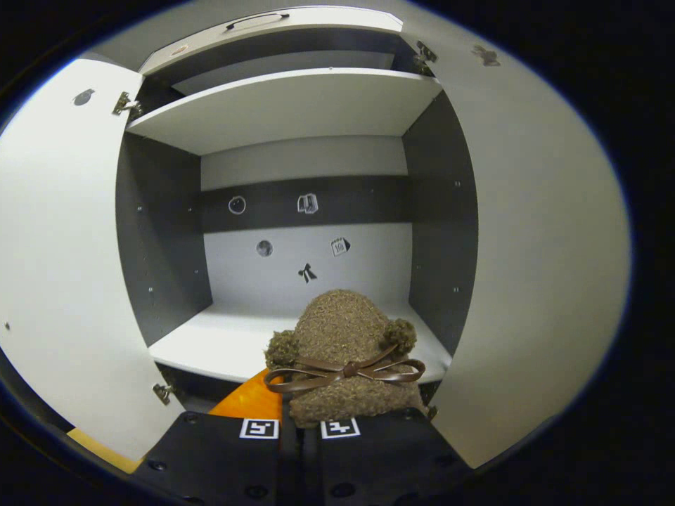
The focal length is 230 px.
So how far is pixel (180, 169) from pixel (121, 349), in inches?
Straight line: 16.8in.
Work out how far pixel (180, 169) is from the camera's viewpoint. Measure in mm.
Roughly 368mm.
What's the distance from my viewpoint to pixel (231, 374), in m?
It's 0.237m away.
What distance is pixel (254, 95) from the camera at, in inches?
Roughly 9.3in from the viewpoint.
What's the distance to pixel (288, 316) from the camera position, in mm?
It's about 446mm away.
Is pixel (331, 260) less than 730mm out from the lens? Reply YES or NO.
YES
